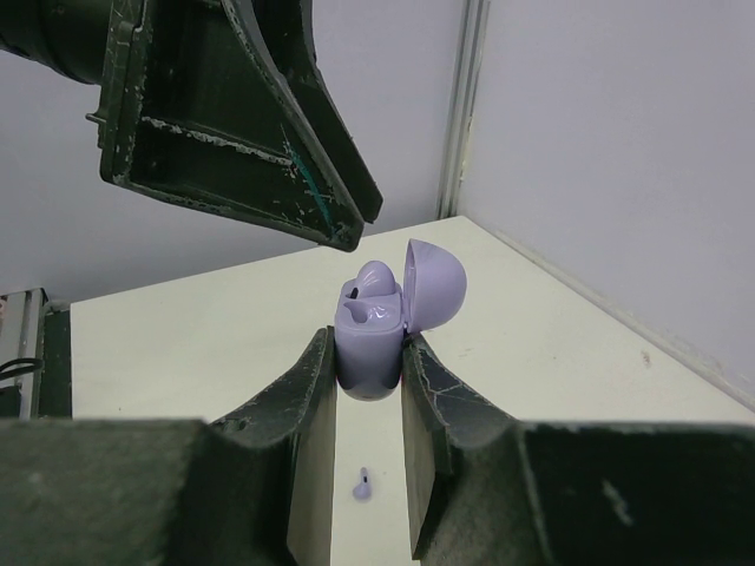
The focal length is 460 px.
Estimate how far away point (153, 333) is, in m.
0.608
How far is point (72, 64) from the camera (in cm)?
17.2
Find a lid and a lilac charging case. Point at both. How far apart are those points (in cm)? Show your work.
Lid: pixel (433, 271), depth ~ 13.0 cm
Lilac charging case: pixel (375, 313), depth ~ 13.5 cm
Gap in the image plane ~ 2.0 cm
Depth gap = 13.5 - 13.0 = 0.5 cm
Total distance = sqrt(gap in the image plane**2 + depth gap**2) = sqrt(2.0**2 + 0.5**2) = 2.1 cm
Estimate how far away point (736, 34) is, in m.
0.474
